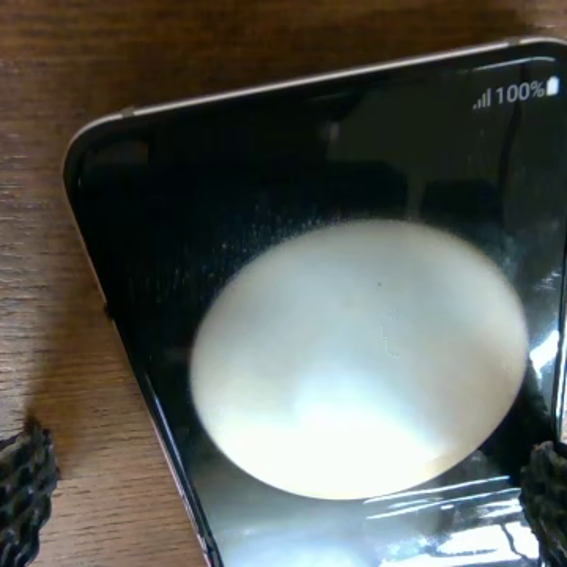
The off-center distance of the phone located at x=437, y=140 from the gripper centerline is two centimetres to the right.
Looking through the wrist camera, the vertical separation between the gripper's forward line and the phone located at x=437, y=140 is six centimetres up.
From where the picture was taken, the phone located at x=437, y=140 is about seven centimetres away.
